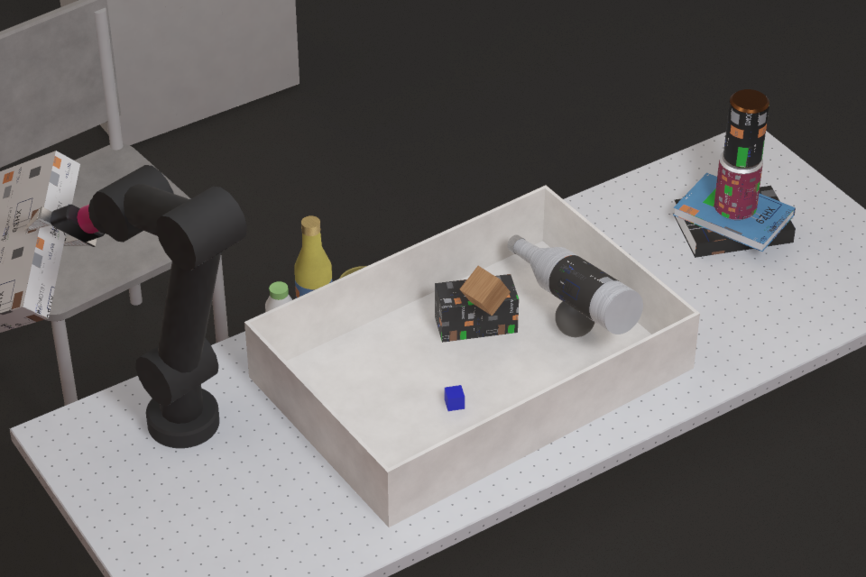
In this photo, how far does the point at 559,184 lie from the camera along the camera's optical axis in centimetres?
522.1

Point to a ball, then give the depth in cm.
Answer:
[572, 321], 336.9 cm

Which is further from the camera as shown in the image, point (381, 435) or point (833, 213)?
point (833, 213)

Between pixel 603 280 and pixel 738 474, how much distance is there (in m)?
1.31

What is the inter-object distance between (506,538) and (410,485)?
1.29 meters

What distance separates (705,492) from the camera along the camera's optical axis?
4425 millimetres

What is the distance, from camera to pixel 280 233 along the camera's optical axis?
5.07 m

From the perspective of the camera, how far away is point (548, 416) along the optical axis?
3190 millimetres

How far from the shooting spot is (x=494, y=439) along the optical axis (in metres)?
3.14

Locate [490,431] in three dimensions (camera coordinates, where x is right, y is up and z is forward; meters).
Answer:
(0.086, -0.215, 3.120)

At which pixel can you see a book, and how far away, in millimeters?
[735,230], 3549 millimeters

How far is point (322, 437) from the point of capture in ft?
10.44

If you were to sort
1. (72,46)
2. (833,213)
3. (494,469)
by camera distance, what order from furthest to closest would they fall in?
1. (72,46)
2. (833,213)
3. (494,469)

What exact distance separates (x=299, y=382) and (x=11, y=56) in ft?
4.65

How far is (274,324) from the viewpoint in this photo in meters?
3.30

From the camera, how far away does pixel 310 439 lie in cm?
322.7

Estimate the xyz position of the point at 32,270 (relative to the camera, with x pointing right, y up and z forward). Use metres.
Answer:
(-0.630, 0.029, 3.259)

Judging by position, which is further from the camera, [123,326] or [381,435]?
[123,326]

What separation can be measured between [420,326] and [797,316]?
63.0cm
